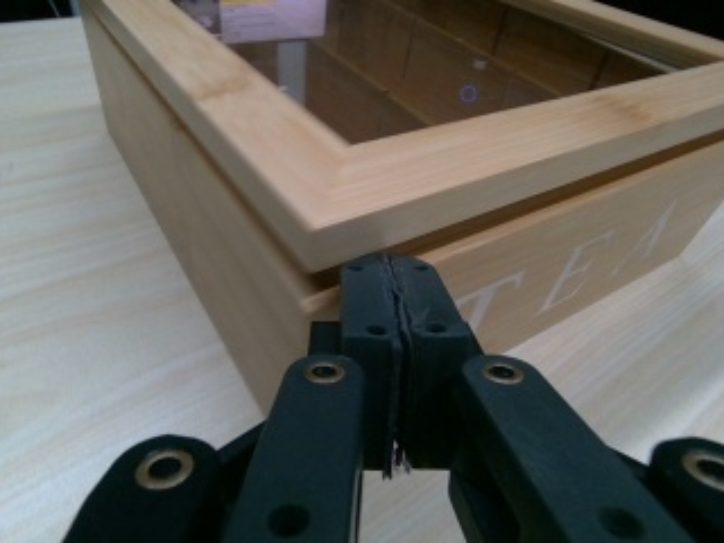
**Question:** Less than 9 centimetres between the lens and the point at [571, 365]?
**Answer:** No.

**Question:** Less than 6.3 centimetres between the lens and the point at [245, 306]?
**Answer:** No.

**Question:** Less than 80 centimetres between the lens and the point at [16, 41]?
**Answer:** Yes.

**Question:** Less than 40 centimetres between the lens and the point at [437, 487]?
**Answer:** Yes.

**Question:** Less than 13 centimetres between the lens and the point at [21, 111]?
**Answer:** No.

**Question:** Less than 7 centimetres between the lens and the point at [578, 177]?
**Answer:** No.

